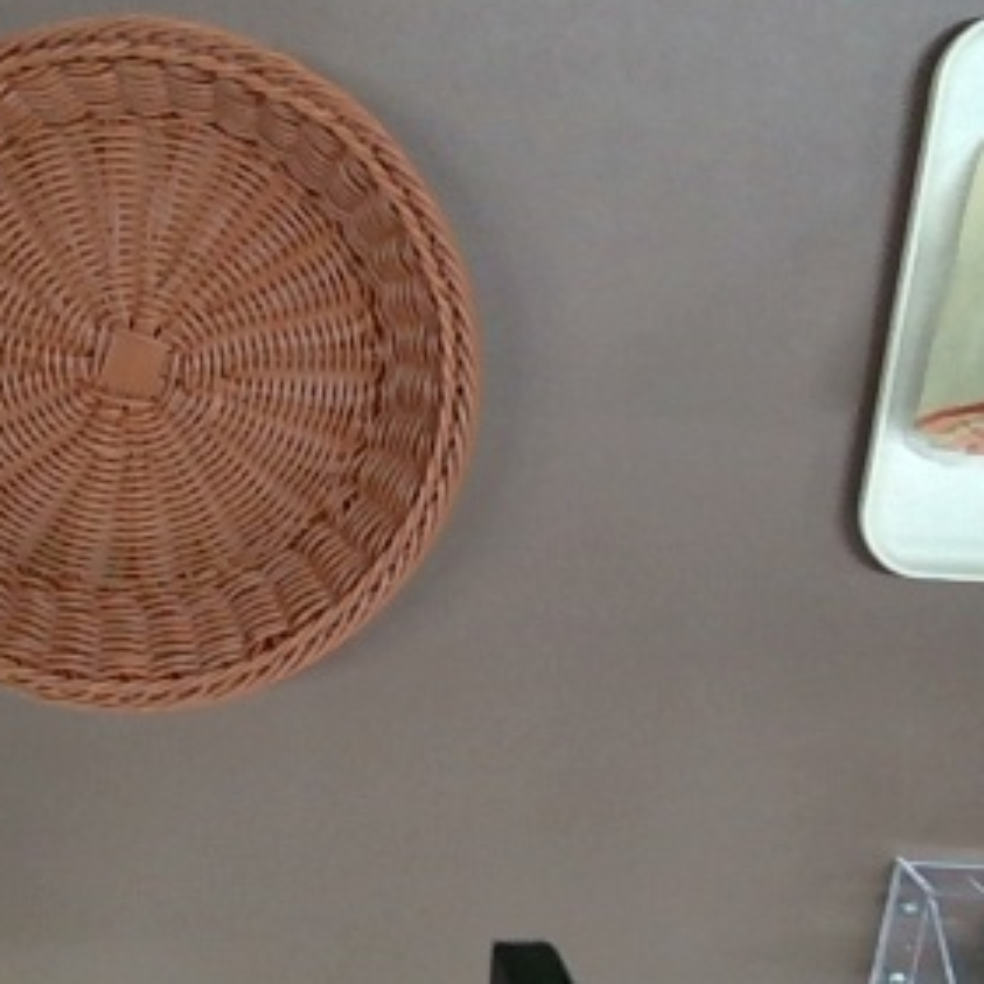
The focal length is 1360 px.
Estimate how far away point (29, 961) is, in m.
0.683
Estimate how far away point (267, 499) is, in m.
0.623
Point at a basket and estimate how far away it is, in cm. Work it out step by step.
Pixel: (124, 348)
Edge pixels: (126, 19), (126, 709)
Size in the image = 709 - 19 = 690 px
Physical size ≈ 29.2 cm
Depth = focal length · physical size / size in the image = 1360 · 29.2 / 690 = 57.6 cm
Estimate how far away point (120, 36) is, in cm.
53.6
